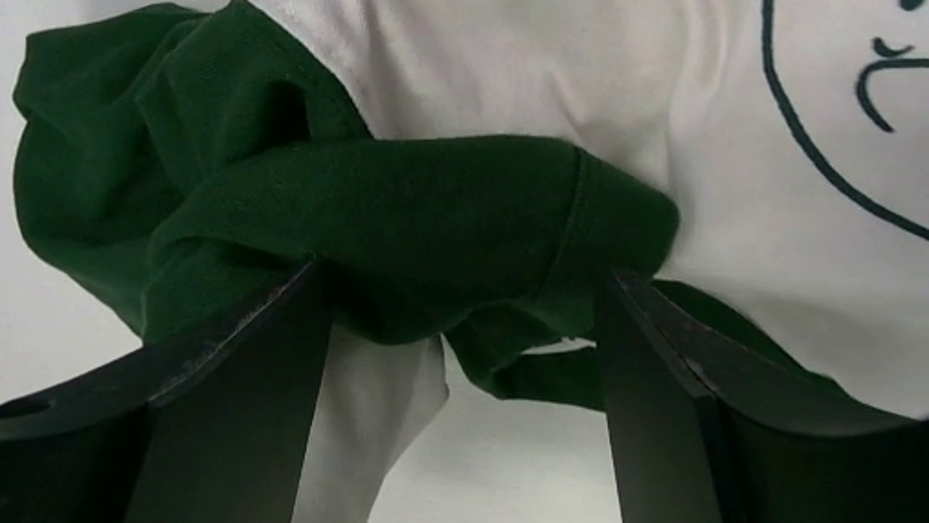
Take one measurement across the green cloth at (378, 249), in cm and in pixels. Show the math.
True size ≈ 16.3 cm
Edge pixels: (14, 91), (580, 337)
Apparent size = √((580 − 14)² + (337 − 91)²) = 617 px
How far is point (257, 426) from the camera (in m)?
0.108
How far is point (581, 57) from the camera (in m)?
0.156
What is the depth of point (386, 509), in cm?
27.2
